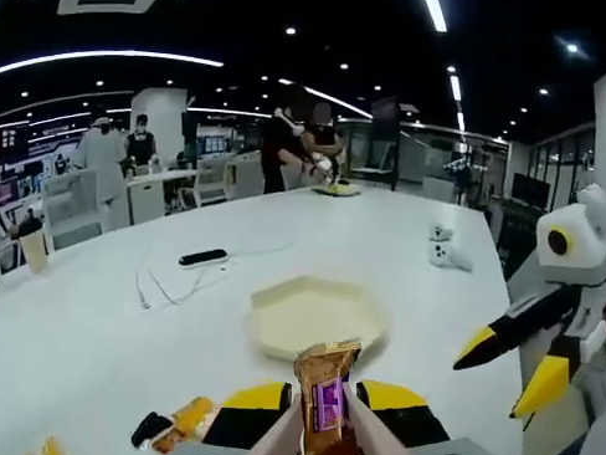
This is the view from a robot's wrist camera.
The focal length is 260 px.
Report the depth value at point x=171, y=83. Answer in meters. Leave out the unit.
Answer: 4.389
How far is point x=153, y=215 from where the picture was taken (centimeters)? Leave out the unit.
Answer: 249.9
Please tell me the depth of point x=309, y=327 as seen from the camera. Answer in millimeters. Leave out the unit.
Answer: 373
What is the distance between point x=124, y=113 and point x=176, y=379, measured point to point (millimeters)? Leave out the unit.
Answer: 6275
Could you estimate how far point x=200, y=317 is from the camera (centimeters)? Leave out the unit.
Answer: 38.3
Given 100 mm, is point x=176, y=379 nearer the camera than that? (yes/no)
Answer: No.
